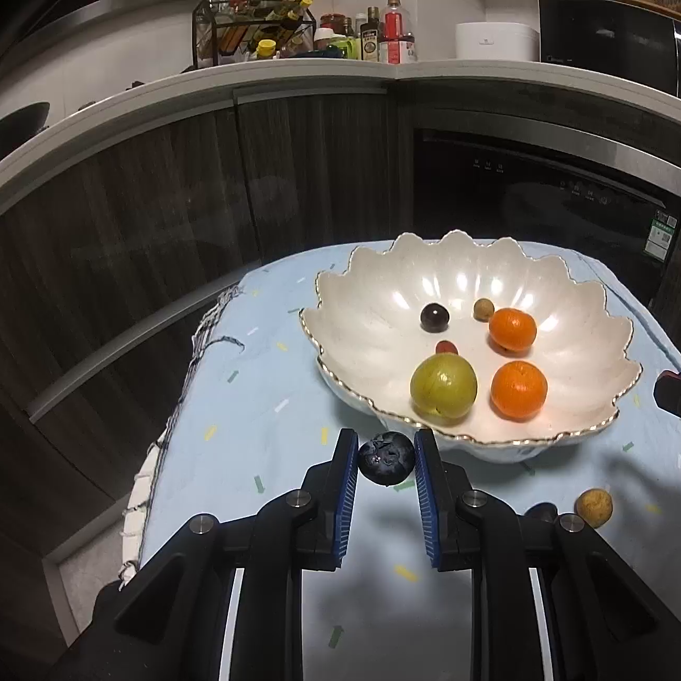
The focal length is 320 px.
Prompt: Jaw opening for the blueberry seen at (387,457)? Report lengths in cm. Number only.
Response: 2.0

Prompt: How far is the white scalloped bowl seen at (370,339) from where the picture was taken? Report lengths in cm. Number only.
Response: 29.9

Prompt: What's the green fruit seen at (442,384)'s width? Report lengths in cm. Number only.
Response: 4.7

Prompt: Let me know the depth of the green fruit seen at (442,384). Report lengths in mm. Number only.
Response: 210

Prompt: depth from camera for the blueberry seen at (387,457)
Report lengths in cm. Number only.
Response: 10.8

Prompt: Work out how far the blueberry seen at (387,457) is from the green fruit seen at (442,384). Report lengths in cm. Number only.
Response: 11.0

